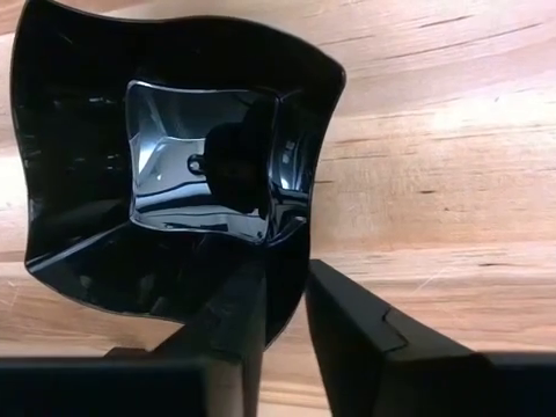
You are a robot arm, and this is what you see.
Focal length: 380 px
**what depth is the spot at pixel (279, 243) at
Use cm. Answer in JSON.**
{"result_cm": 13.0}

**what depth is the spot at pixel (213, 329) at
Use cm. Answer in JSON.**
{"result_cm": 6.5}

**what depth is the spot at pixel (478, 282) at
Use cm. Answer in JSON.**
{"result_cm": 13.3}

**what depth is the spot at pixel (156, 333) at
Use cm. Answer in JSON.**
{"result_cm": 16.2}

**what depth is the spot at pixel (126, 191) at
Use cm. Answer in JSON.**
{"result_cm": 13.6}

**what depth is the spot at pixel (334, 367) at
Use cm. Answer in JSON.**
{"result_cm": 8.2}

